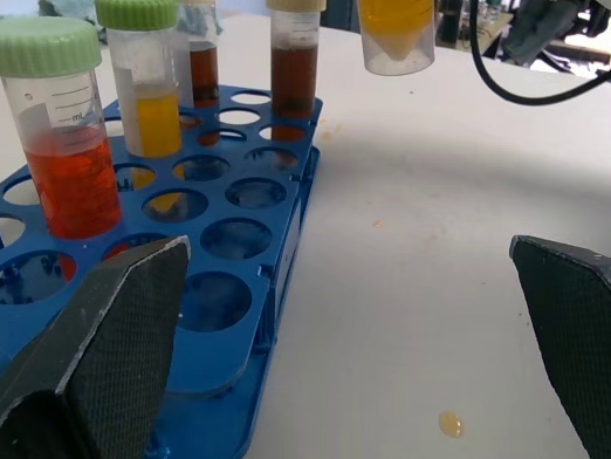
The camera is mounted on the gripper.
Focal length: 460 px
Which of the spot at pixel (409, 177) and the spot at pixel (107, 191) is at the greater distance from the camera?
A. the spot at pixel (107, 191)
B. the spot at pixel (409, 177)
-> B
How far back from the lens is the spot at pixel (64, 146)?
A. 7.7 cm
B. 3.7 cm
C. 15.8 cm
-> C
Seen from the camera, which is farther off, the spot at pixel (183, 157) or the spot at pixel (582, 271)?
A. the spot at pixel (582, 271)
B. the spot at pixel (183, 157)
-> B
